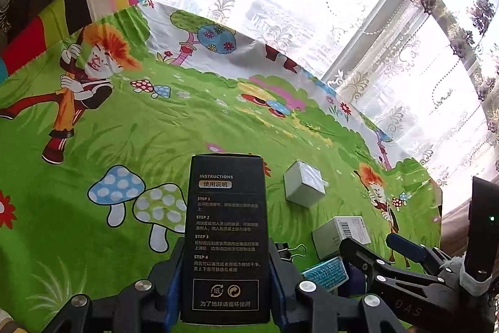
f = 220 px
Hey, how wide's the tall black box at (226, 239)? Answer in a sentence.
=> A gripper closing on the tall black box at (226, 239) needs an opening of about 3.7 cm.
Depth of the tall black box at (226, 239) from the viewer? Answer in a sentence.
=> The range from the camera to the tall black box at (226, 239) is 9.7 cm.
